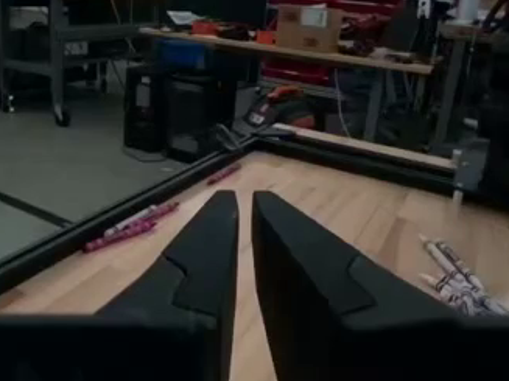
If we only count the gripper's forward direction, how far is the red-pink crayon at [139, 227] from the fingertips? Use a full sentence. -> In the gripper's forward direction, the gap from the tips to the red-pink crayon at [139, 227] measures 372 millimeters.
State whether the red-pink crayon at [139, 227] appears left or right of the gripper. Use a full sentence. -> With respect to the fingers, the red-pink crayon at [139, 227] is located on the left.
